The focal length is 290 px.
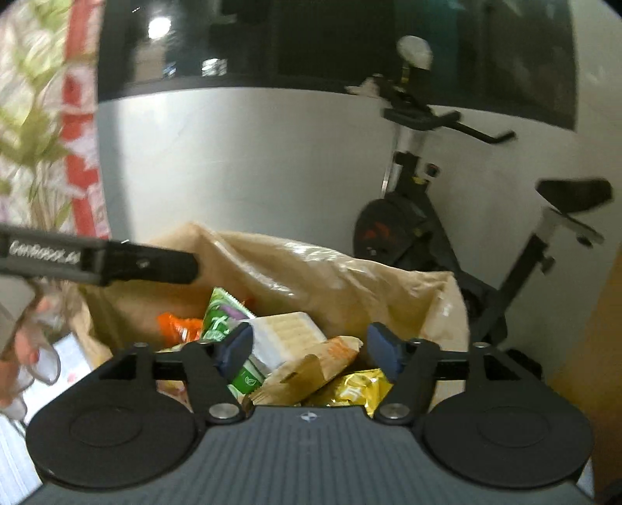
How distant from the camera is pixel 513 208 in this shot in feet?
2.884

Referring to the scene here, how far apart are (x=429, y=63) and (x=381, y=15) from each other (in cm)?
43.2

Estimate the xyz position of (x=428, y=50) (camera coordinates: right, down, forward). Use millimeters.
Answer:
(620, -1060, 1115)

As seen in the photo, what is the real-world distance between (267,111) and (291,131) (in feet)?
0.460

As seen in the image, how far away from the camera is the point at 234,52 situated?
3.342 feet

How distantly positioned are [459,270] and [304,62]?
1.131 metres

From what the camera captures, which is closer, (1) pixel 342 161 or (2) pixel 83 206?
(2) pixel 83 206

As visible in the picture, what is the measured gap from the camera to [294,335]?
9.79 inches

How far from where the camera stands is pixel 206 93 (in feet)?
3.075

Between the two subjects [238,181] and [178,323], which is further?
[238,181]

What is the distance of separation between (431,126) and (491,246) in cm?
61.2

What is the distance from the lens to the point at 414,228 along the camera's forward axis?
1019 millimetres

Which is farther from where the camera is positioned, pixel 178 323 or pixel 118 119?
pixel 118 119

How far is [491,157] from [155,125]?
4.247ft

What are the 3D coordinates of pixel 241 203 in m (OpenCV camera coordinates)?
(-0.282, -0.222, 1.182)

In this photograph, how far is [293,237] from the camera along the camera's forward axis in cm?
136.0

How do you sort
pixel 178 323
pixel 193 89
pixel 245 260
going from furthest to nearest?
pixel 193 89, pixel 245 260, pixel 178 323

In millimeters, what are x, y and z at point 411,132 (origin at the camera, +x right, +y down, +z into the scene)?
(524, -632, 1317)

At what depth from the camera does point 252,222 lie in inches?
48.72

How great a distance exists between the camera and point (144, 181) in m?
0.958

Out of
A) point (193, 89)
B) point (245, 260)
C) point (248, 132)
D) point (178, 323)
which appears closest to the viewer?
point (178, 323)

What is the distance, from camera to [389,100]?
0.928 meters

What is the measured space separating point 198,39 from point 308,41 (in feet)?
1.707
